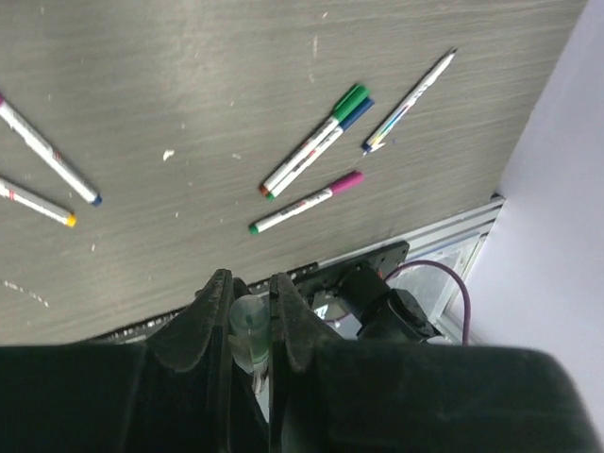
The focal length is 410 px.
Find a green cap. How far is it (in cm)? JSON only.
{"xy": [358, 93], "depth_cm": 38.3}
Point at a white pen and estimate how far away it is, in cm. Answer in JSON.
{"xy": [372, 145], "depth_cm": 43.4}
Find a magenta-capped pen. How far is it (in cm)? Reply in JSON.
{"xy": [355, 176], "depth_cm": 45.3}
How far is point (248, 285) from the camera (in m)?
0.495
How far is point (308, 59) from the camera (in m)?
0.346
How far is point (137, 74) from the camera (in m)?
0.290
